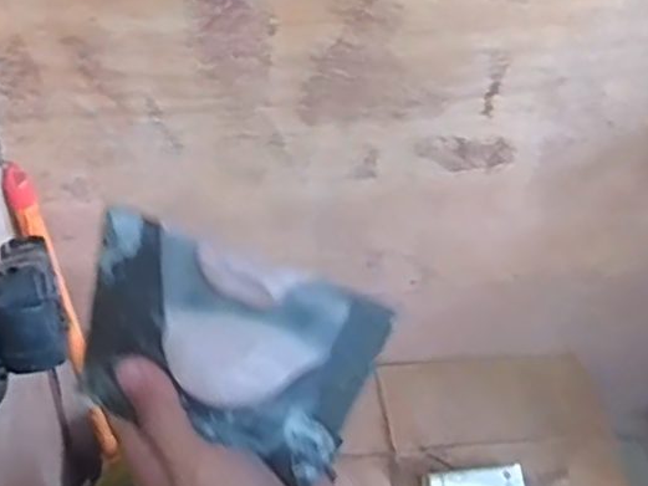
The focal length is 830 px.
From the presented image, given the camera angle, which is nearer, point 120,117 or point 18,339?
point 18,339

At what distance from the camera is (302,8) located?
0.741 meters

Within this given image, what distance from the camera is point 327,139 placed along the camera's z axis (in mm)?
892

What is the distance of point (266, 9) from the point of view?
735mm

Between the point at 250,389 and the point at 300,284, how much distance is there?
52 millimetres

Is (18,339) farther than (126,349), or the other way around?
(18,339)

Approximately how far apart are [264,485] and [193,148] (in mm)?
552

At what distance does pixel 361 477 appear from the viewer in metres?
1.248

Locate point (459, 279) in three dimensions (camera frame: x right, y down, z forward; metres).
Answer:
(0.191, 0.051, 1.165)

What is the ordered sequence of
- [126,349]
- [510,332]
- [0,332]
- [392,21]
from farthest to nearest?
[510,332], [392,21], [0,332], [126,349]

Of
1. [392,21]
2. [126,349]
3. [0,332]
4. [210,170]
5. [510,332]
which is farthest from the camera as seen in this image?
[510,332]

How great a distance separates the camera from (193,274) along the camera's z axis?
0.375m

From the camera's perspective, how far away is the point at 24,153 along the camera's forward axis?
82.9cm

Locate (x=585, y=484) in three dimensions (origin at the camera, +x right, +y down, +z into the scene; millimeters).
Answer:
(416, 384, 1321)

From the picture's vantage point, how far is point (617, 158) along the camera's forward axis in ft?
3.356

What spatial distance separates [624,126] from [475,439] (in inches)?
23.32

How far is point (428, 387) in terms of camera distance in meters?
1.335

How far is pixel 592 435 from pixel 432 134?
72.0cm

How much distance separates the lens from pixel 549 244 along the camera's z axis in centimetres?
120.2

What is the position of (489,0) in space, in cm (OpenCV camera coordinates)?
(15.5, -22.8, 77.2)

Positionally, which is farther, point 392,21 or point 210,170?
point 210,170

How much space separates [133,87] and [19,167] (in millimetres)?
157

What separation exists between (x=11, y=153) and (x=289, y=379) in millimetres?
566
